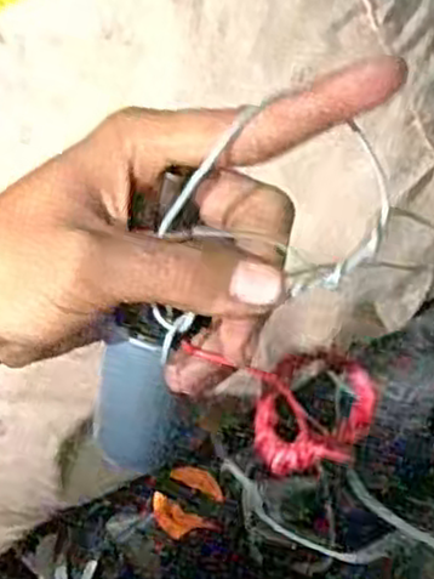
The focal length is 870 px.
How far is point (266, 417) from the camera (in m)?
0.331
